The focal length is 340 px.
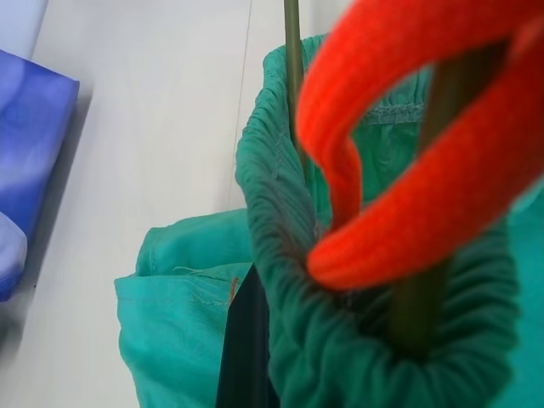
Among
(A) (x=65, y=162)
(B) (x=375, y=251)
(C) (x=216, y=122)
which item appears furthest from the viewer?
(A) (x=65, y=162)

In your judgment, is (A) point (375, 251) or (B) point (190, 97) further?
(B) point (190, 97)

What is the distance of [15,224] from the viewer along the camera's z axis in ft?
1.057

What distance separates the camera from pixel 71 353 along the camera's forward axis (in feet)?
0.931

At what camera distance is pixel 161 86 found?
32.6 cm

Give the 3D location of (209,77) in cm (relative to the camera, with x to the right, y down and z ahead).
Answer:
(-5.3, -11.2, 29.2)

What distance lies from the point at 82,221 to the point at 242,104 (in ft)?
0.657

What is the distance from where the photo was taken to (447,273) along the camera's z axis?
0.213ft

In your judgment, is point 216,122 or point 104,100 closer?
point 216,122

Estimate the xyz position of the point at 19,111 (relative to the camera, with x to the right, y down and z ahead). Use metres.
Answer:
(-0.253, -0.094, 0.333)

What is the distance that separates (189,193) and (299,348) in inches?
8.40

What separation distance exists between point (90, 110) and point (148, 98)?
10.3cm

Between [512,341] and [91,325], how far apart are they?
301 mm

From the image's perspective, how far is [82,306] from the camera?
29.2 centimetres

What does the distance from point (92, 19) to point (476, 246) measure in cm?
55.9

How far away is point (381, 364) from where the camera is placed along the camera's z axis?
0.200ft

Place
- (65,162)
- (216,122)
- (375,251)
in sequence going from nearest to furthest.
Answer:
(375,251) → (216,122) → (65,162)

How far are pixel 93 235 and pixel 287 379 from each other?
11.86 inches

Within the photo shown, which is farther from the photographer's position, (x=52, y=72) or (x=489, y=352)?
(x=52, y=72)

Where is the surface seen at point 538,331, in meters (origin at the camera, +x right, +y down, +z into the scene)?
(0.095, 0.045, 0.116)

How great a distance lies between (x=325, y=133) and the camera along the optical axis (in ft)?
0.210

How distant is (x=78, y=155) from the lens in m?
0.368

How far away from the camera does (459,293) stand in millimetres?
72
